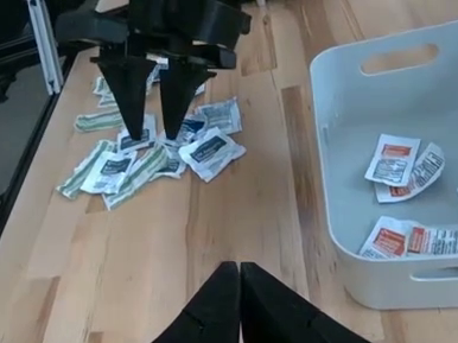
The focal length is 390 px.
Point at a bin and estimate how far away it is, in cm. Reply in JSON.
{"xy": [453, 102], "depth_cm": 32.4}
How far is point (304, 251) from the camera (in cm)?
29.8
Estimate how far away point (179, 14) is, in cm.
31.3
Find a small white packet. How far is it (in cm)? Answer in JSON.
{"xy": [430, 163], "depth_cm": 30.1}
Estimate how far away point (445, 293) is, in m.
0.224
